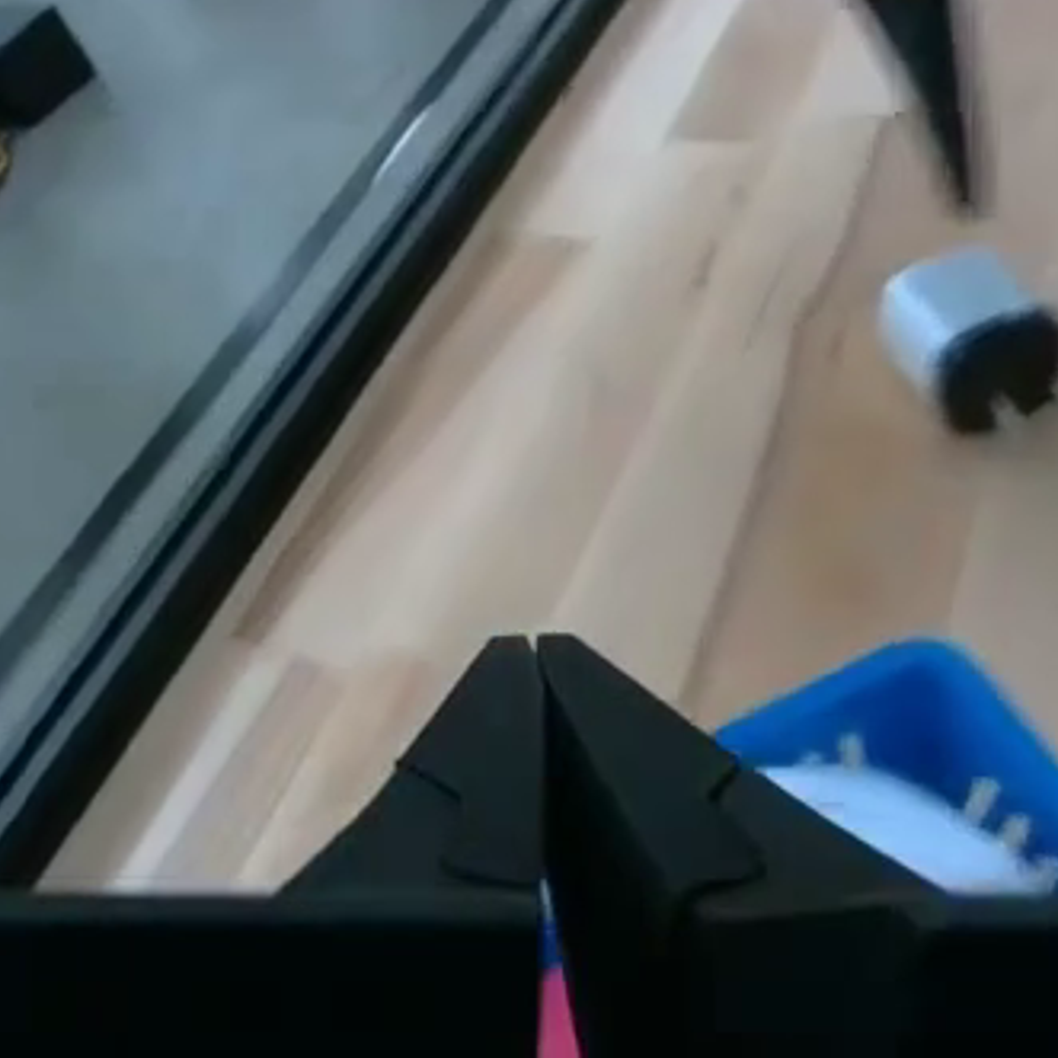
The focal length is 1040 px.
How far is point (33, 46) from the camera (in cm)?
269.7
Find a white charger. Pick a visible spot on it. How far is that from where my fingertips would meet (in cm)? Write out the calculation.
Where the fingertips would meet: at (540, 673), depth ≈ 11.0 cm
White charger: at (979, 343), depth ≈ 22.9 cm
Forward = object depth - fingertip depth = 22.9 - 11.0 = 11.9 cm
Right of the fingertips ≈ 10.9 cm
Down from the fingertips ≈ -5.2 cm
Distance = √(forward² + right² + down²) = √(11.9² + 10.9² + (-5.2)²) = 17.0 cm
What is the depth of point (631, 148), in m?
0.37
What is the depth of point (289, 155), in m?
2.19
